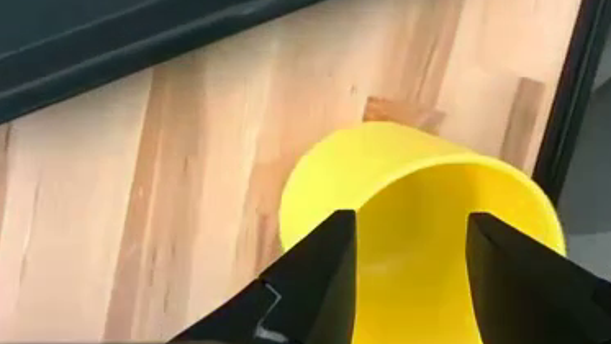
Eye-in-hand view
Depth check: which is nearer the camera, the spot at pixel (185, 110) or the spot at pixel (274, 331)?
The spot at pixel (274, 331).

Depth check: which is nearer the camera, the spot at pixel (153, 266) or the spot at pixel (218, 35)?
The spot at pixel (218, 35).

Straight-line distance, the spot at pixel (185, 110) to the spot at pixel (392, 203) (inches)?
4 in.

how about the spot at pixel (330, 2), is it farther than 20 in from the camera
No.

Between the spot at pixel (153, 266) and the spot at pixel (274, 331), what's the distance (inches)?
7 in.

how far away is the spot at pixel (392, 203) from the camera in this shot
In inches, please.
9 in.

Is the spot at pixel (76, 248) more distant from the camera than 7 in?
Yes.

